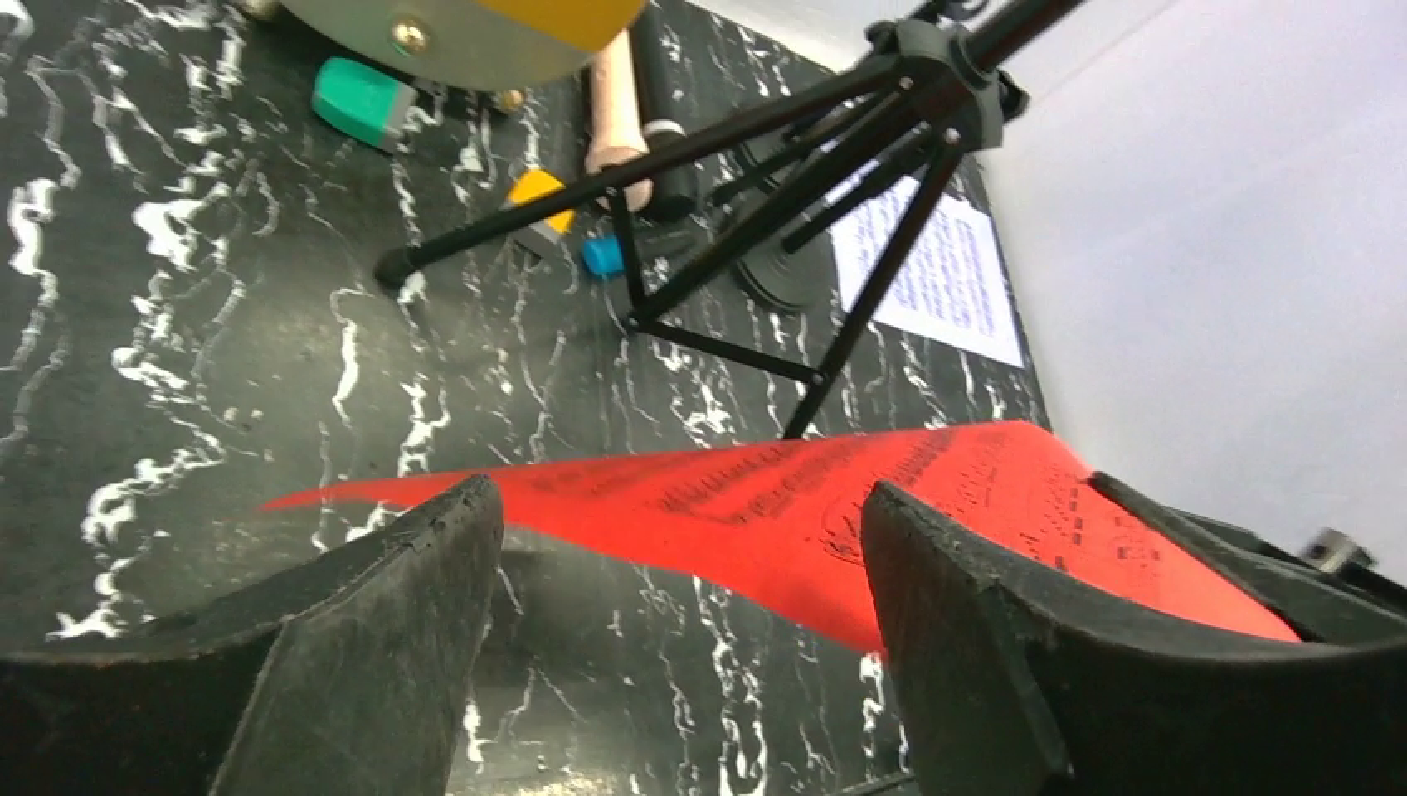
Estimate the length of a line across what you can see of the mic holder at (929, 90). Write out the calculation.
Actual size: about 15.0 cm
Edge pixels: (722, 122), (837, 376)
Size in pixels = sqrt((837 - 722)^2 + (376 - 122)^2) = 279 px
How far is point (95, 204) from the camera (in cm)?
35.8
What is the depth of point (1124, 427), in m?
0.817
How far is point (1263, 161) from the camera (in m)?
0.725
